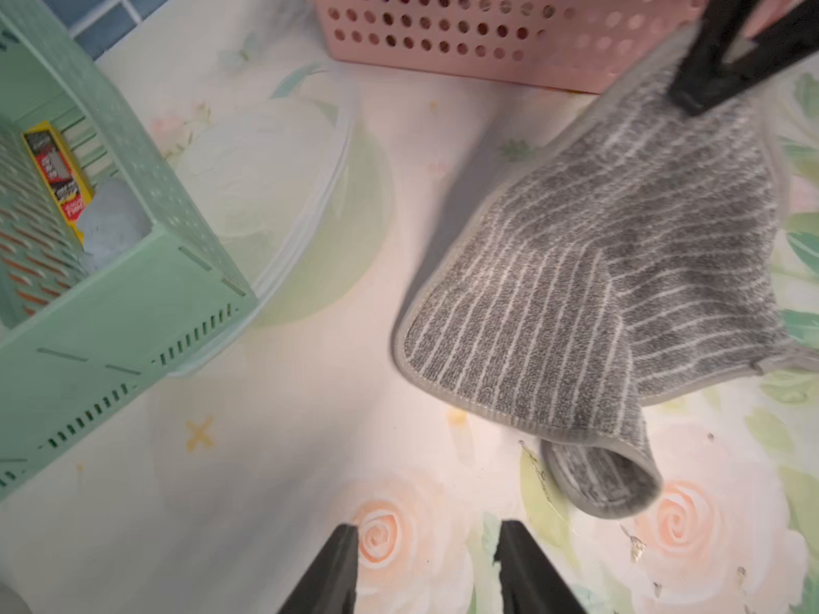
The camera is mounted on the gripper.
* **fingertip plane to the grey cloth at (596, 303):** 14 cm
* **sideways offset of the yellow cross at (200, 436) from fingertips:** 15 cm left
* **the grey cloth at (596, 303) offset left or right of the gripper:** 11 cm right
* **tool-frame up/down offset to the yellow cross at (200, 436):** 7 cm down
